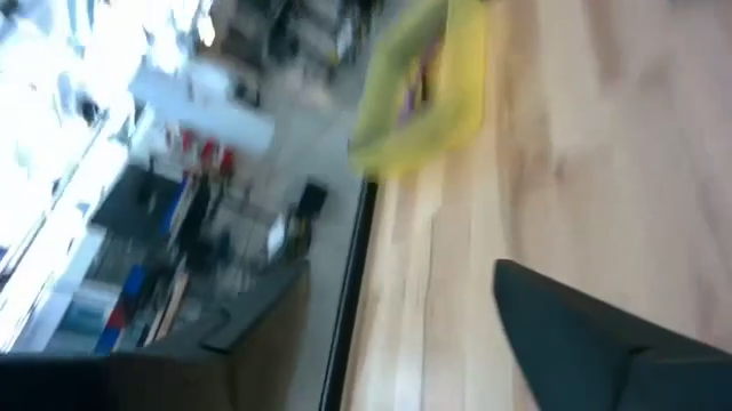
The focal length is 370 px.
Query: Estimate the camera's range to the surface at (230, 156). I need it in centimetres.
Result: 458.1 centimetres
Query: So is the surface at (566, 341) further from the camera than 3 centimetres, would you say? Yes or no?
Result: Yes
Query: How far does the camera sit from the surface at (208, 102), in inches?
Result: 172.5 inches
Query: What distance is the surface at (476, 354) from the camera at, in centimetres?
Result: 29.0 centimetres
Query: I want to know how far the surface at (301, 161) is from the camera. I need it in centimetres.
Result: 452.3 centimetres
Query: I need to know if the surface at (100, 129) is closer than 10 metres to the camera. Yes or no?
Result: Yes
